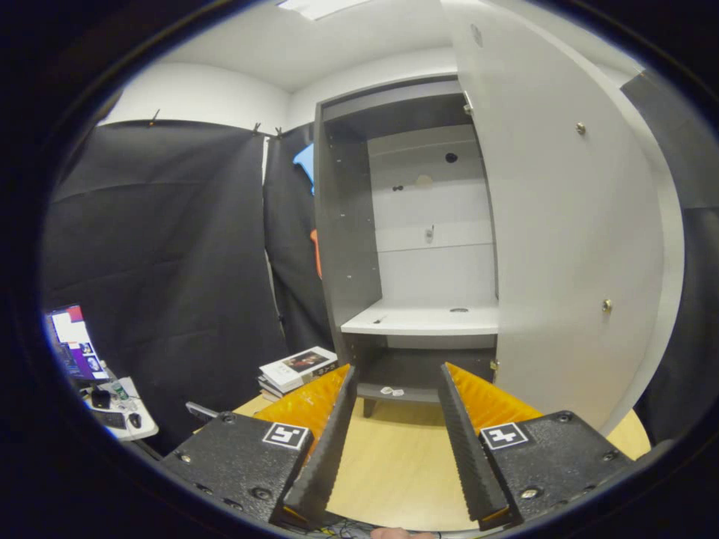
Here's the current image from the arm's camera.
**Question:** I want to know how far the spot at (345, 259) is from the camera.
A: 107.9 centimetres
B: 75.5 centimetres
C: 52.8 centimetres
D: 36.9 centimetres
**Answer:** C

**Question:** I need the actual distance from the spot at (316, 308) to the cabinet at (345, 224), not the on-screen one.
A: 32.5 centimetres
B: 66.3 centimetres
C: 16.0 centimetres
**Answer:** B

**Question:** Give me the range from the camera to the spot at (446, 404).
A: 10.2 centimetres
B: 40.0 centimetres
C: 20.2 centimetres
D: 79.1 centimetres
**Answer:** A

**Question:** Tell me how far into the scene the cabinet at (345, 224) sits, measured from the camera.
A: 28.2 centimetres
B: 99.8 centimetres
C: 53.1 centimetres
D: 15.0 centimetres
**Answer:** C

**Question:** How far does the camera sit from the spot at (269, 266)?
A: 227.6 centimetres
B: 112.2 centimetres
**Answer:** B

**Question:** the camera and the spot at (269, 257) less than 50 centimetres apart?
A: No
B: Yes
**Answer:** A

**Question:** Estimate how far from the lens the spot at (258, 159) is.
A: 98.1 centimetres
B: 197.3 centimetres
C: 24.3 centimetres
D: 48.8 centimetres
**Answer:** A

